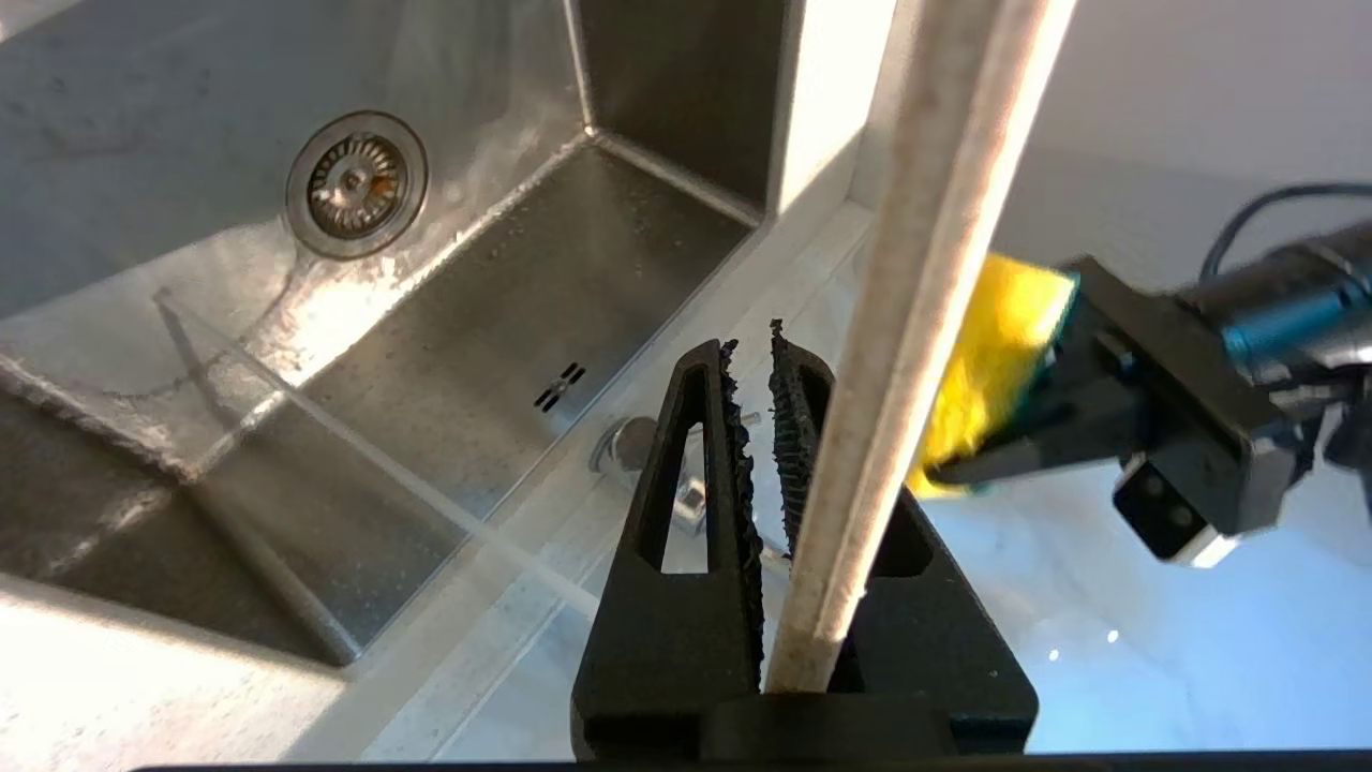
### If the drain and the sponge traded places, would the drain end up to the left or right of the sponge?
right

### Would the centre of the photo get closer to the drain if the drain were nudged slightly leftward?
no

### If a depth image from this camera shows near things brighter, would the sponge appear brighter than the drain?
yes

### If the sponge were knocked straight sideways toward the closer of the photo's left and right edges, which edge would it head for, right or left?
right

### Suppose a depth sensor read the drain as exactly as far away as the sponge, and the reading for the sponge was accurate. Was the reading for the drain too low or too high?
too low

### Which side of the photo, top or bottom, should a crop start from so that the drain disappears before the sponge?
top

